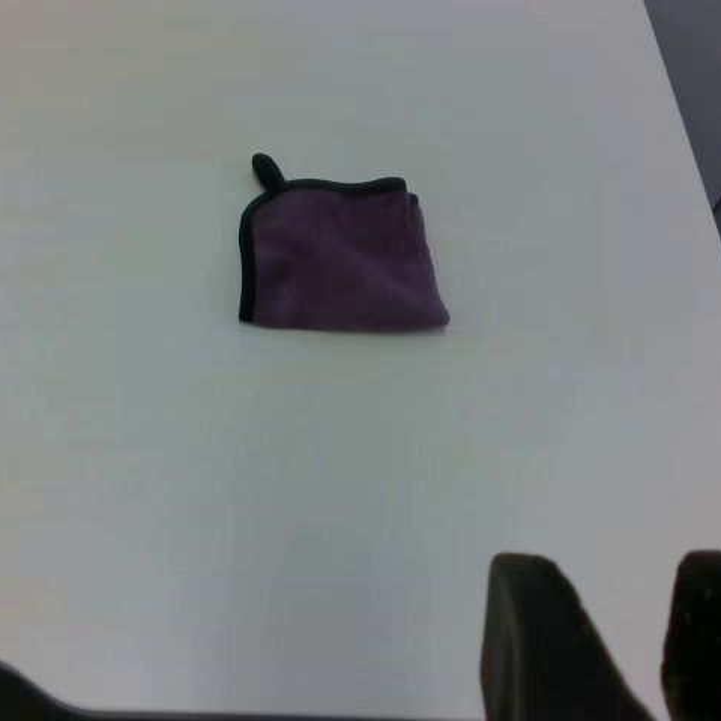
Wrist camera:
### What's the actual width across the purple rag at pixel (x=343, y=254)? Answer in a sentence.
From the image, the width of the purple rag at pixel (x=343, y=254) is estimated at 0.121 m.

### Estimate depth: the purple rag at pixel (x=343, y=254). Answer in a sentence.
The camera is separated from the purple rag at pixel (x=343, y=254) by 0.575 m.

